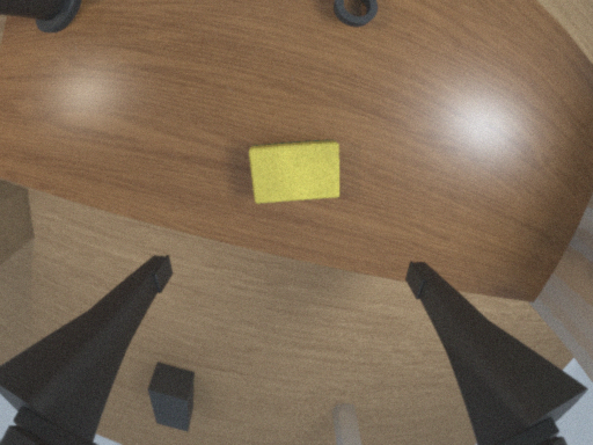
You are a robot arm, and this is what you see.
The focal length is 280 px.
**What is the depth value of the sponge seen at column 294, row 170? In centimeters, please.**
31.9 cm.

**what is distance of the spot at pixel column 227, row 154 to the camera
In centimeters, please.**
33.4 cm.

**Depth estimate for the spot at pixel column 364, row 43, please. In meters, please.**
0.280 m.

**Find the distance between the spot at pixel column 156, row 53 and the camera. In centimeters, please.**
27.1 cm.

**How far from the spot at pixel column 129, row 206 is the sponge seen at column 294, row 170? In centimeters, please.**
24.8 cm.

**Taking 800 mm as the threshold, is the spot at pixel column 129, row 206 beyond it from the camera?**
No.

